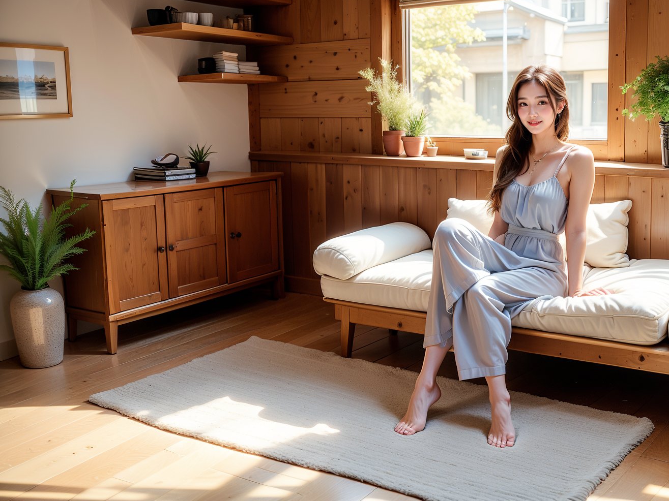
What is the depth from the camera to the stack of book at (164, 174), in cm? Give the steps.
Opposite edges: (133, 174), (195, 174)
True size across the view ≈ 34.2 cm
Apparent size = 195 − 133 = 62 px
Focal length ≈ 730 px
Depth = focal length × true size ÷ apparent size = 730 × 34.2 ÷ 62 = 402.7 cm
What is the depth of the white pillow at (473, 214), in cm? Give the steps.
Opposite edges: (447, 200), (493, 220)
True size across the view ≈ 24.9 cm
Apparent size = √((493 − 447)² + (220 − 200)²) = 50 px
Depth = focal length × true size ÷ apparent size = 730 × 24.9 ÷ 50 = 363.5 cm
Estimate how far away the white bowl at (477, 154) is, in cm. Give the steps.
Opposite edges: (463, 153), (487, 154)
True size across the view ≈ 13.1 cm
Apparent size = √((487 − 463)² + (154 − 153)²) = 24 px
Depth = focal length × true size ÷ apparent size = 730 × 13.1 ÷ 24 = 398.5 cm
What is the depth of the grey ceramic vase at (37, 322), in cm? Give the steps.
Opposite edges: (38, 290), (38, 368)
True size across the view ≈ 36.5 cm
Apparent size = 368 − 290 = 78 px
Depth = focal length × true size ÷ apparent size = 730 × 36.5 ÷ 78 = 341.6 cm
